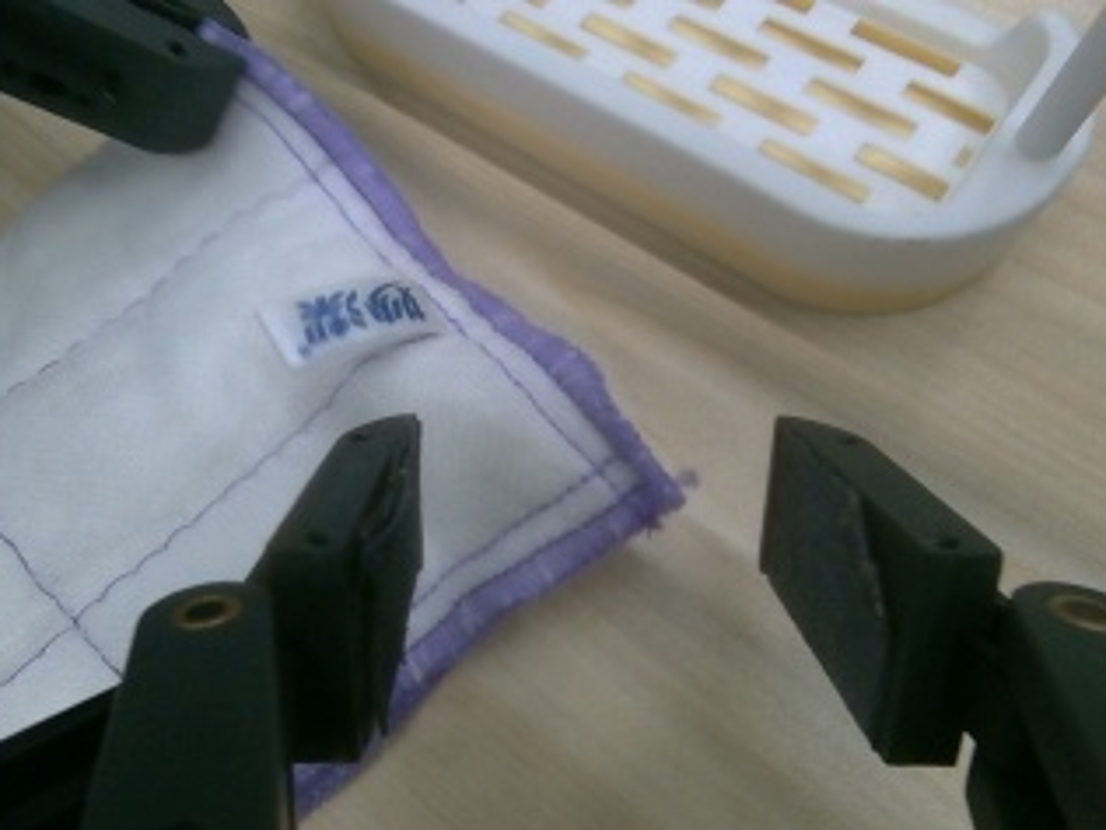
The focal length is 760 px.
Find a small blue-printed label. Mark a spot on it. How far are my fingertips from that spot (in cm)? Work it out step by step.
Where the fingertips would meet: pixel (583, 464), depth ≈ 11.2 cm
Small blue-printed label: pixel (369, 316), depth ≈ 12.8 cm
Forward = object depth - fingertip depth = 12.8 - 11.2 = 1.6 cm
Right of the fingertips ≈ -3.5 cm
Down from the fingertips ≈ -2.4 cm
Straight-line distance = √(forward² + right² + down²) = √(1.6² + (-3.5)² + (-2.4)²) = 4.5 cm
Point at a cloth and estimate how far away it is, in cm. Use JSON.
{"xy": [57, 443], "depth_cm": 13.9}
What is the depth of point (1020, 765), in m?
0.06
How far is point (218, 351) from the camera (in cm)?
13.4
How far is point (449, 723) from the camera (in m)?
0.13
